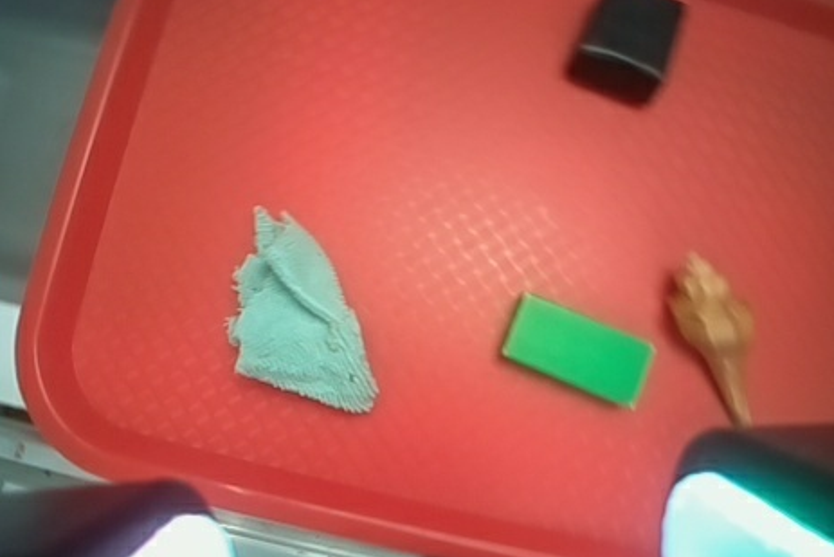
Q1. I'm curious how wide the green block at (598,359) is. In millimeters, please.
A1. 29 mm

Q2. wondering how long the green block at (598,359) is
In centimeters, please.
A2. 6.2 cm

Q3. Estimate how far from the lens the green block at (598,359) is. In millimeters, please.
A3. 250 mm

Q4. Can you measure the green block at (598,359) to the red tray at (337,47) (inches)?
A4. 7.2 in

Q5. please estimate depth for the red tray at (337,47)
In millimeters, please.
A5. 271 mm

